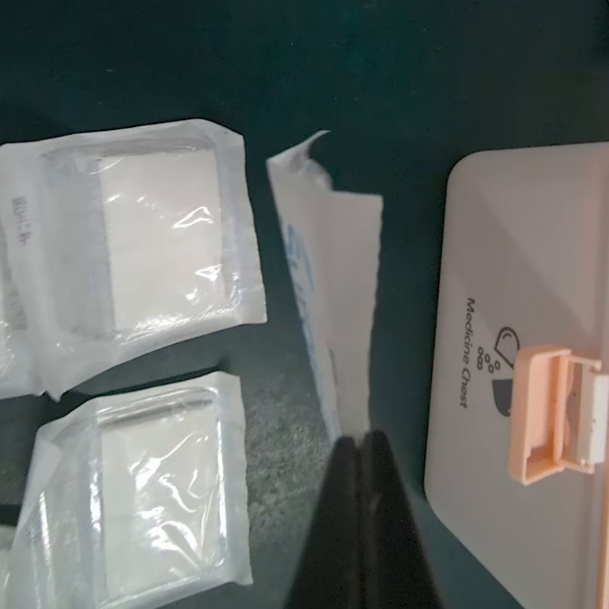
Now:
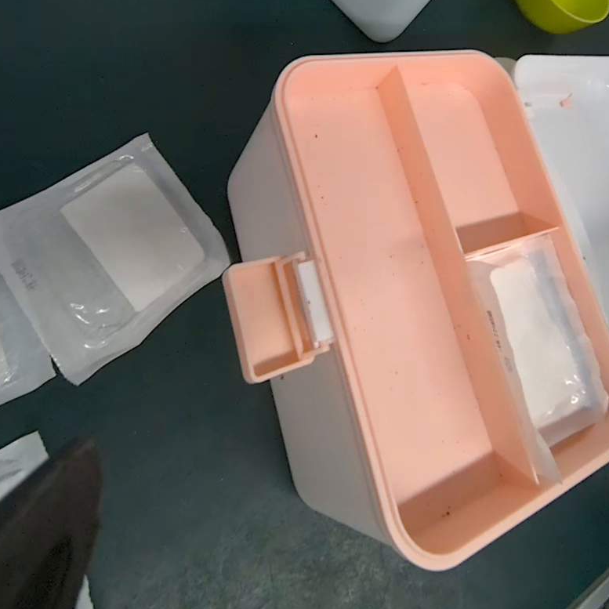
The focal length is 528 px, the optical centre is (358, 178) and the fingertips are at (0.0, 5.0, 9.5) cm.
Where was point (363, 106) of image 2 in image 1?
out of view
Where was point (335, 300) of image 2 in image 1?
out of view
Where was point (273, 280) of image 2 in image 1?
[552, 373]
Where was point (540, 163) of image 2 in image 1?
out of view
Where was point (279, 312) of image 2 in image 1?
[547, 405]
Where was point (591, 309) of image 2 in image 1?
out of view
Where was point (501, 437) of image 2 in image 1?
out of view
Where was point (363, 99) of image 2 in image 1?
out of view
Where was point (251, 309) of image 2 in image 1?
[533, 402]
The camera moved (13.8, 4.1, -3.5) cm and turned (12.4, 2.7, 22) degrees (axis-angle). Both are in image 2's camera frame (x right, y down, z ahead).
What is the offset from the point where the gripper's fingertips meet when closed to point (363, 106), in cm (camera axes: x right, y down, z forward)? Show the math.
Match in image 1: out of view, so can't triangulate
Depth by eye: about 30.0 cm
Right of the camera: about 0.3 cm
Down from the camera: about -3.9 cm
From the fingertips = (right, down, depth) - fingertips = (0.3, -3.9, 30.0) - (0.0, 5.0, 9.5) = (0.3, -8.9, 20.5) cm
Would the fingertips close on that exact spot? no
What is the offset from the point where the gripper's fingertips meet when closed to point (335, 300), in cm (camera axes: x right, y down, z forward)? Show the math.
Match in image 1: out of view, so can't triangulate
Depth by eye: about 22.6 cm
Right of the camera: about -1.0 cm
Down from the camera: about 4.9 cm
From the fingertips = (right, down, depth) - fingertips = (-1.0, 4.9, 22.6) - (0.0, 5.0, 9.5) = (-1.0, -0.1, 13.1) cm
Would the fingertips close on that exact spot? no
